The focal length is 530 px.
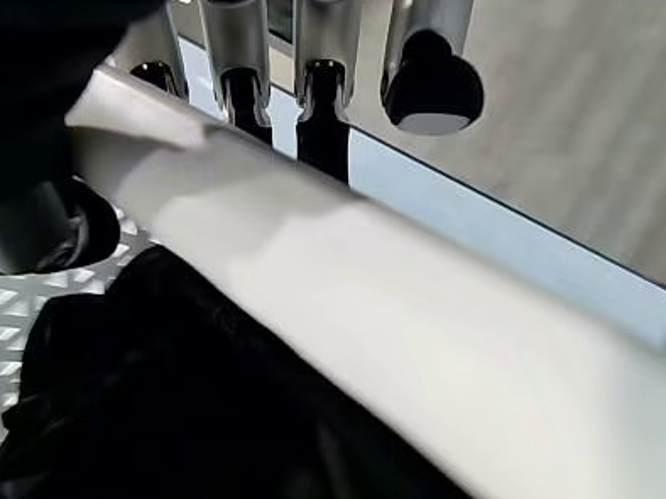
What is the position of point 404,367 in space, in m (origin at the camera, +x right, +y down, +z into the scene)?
(0.009, 0.015, 0.070)

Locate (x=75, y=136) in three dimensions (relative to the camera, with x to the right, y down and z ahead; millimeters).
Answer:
(-50, -22, 98)

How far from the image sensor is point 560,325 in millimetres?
69

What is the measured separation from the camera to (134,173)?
0.095m

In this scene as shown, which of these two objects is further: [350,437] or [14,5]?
[350,437]

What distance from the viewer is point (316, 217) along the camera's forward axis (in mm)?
85

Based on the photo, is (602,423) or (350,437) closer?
(602,423)

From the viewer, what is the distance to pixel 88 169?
0.325 ft

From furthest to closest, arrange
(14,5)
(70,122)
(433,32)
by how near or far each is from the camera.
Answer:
(433,32) > (70,122) > (14,5)

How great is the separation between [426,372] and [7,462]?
0.096m

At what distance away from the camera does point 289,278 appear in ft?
0.274

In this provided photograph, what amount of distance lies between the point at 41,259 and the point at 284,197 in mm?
45

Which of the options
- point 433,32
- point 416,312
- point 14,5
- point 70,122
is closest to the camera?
point 14,5

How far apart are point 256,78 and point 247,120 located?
0.046 feet

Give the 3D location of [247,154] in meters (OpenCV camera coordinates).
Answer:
(-0.015, -0.017, 0.091)

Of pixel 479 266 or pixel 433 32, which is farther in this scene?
pixel 433 32

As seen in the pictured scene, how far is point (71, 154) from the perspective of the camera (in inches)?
3.81

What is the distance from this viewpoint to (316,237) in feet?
0.274

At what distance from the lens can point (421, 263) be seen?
7.8cm

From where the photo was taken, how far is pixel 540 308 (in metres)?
0.071

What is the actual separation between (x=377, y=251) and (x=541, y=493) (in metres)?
0.035

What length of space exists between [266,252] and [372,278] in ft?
0.060

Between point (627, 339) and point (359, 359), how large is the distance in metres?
0.032
